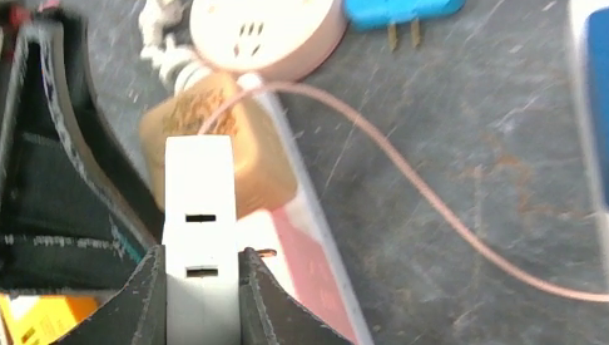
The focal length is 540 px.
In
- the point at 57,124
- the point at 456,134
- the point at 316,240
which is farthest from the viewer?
the point at 456,134

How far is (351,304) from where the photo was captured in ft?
0.913

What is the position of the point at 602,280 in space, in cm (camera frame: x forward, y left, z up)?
(26.1, -12.9, -4.8)

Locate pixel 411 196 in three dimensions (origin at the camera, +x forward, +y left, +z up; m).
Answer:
(0.301, -0.055, -0.013)

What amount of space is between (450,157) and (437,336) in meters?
0.092

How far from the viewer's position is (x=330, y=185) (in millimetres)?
318

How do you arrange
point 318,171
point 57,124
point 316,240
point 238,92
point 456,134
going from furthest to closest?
point 318,171 → point 456,134 → point 316,240 → point 238,92 → point 57,124

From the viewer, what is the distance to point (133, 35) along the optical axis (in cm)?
41.4

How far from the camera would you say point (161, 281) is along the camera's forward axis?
0.368ft

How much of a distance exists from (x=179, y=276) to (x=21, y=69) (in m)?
0.097

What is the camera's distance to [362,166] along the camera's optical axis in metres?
0.315

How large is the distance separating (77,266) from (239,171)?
3.20 inches

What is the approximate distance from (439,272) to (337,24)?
0.511 ft

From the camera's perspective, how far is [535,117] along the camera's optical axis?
0.293 meters

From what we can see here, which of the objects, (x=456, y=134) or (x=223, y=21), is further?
(x=223, y=21)

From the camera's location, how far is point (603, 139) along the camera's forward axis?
200 millimetres

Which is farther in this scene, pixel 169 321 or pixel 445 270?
pixel 445 270

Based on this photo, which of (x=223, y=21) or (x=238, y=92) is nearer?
(x=238, y=92)

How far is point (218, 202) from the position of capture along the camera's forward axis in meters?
0.124

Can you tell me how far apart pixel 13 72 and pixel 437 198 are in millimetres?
213

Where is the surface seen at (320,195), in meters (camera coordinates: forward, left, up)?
(0.318, -0.008, -0.013)

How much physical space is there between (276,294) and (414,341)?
0.189m

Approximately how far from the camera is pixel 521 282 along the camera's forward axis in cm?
27.1
